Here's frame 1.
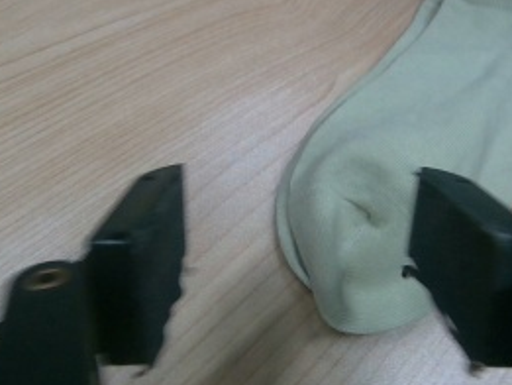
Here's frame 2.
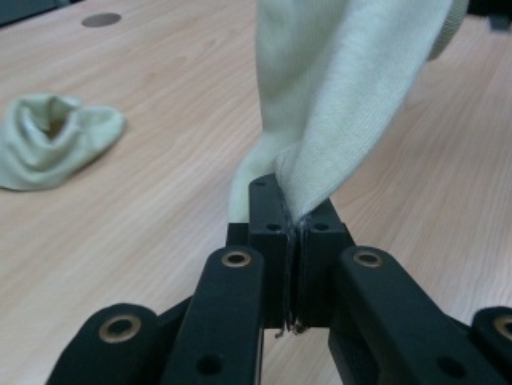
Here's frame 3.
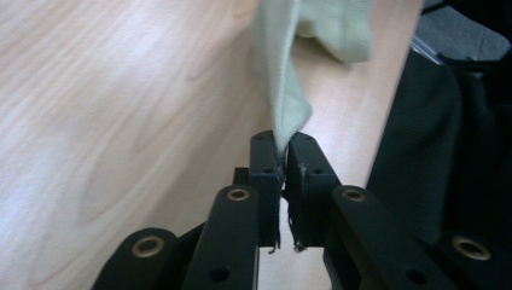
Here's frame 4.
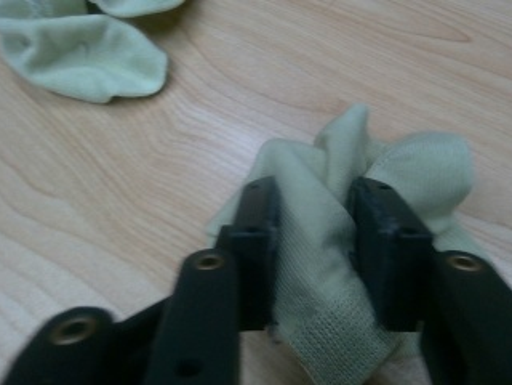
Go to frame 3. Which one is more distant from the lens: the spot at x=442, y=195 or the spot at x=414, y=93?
The spot at x=414, y=93

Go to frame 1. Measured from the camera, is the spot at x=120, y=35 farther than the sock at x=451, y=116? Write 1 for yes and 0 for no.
1

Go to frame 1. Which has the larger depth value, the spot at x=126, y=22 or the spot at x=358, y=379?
The spot at x=126, y=22

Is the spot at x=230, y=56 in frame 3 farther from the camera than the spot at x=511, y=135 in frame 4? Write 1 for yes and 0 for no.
1

